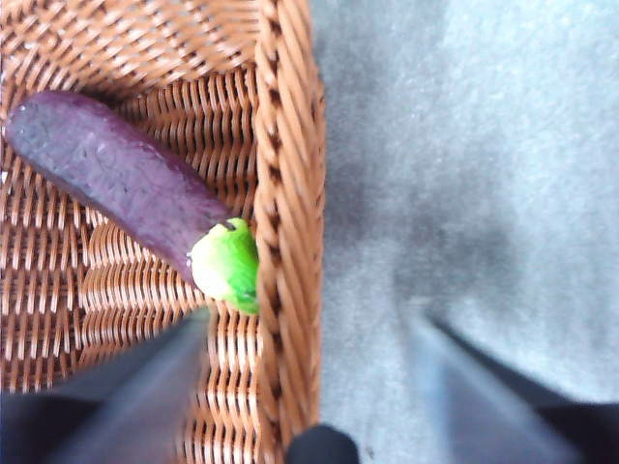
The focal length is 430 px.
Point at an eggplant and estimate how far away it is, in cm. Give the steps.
Location: (116, 184)
Opposite edges: (122, 228), (175, 155)
Size in pixels = sqrt((175 - 122)^2 + (228 - 155)^2) = 90 px
Actual size ≈ 3.3 cm
Depth = focal length * actual size / size in pixels = 430 * 3.3 / 90 = 15.8 cm
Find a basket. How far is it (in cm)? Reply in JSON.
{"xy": [289, 193], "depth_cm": 10.8}
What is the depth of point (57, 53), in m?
0.195
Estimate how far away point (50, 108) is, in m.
0.186
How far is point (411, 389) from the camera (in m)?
0.156
